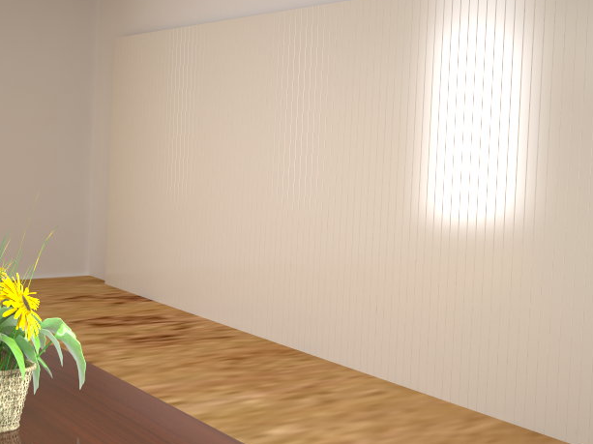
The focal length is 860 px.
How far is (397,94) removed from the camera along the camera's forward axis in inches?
168

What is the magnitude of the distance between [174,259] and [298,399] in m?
2.23

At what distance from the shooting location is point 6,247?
266 inches

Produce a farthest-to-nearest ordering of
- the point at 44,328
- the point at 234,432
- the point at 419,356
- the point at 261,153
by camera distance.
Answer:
the point at 261,153 > the point at 419,356 > the point at 234,432 > the point at 44,328

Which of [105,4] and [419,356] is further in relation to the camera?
[105,4]

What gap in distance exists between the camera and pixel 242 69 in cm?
529

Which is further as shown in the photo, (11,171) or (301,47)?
(11,171)

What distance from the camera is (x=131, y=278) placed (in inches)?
254

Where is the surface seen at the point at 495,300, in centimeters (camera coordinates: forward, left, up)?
(383, -88, -34)

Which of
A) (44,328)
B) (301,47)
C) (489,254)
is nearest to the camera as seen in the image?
(44,328)

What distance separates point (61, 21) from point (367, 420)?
454 centimetres

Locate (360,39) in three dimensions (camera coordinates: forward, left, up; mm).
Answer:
(4455, -336, 962)

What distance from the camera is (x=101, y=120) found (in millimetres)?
6986

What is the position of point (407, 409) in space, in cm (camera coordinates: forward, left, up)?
(390, -50, -84)

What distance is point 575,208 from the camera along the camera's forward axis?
3.51m

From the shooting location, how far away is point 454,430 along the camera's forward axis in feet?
12.0

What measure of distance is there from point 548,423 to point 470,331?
1.71ft

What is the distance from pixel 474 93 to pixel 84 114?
4.08 metres

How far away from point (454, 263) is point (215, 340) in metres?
1.68

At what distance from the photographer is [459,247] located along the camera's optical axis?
13.0 feet

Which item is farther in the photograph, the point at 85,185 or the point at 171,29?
the point at 85,185

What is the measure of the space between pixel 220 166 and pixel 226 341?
3.79ft

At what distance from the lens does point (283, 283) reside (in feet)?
16.4
